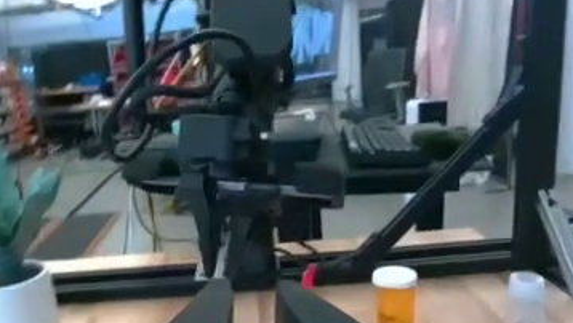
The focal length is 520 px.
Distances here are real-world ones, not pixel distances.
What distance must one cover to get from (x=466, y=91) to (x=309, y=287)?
3.745 meters

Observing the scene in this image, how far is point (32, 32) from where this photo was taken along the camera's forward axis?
15.085 feet

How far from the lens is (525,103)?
686 millimetres

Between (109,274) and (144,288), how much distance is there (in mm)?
76

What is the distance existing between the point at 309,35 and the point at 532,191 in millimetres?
672

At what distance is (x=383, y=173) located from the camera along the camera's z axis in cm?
108.8

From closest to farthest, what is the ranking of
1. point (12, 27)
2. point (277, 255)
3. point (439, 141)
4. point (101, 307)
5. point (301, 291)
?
point (301, 291), point (101, 307), point (277, 255), point (439, 141), point (12, 27)

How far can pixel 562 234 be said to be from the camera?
67.2 cm

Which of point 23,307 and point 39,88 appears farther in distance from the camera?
point 39,88

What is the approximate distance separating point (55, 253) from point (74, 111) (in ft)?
7.214

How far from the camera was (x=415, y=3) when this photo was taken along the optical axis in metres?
4.156

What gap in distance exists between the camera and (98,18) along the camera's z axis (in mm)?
4739

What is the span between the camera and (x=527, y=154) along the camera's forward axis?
27.45 inches

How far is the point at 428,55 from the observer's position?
164.22 inches

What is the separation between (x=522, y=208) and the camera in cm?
70.8

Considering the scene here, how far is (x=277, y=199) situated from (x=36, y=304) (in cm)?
36.0

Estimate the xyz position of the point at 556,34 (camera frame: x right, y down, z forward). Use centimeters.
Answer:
(31.1, -14.6, 67.5)

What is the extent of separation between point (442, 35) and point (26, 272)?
3.962 m

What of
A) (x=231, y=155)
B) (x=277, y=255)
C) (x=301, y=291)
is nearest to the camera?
(x=301, y=291)

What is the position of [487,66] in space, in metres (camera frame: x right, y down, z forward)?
(1.433, -0.679, 4.105)

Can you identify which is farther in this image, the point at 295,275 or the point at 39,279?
the point at 295,275

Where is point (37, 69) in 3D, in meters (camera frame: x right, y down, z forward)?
(-2.332, -0.873, 4.659)

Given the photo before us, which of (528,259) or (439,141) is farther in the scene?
(439,141)
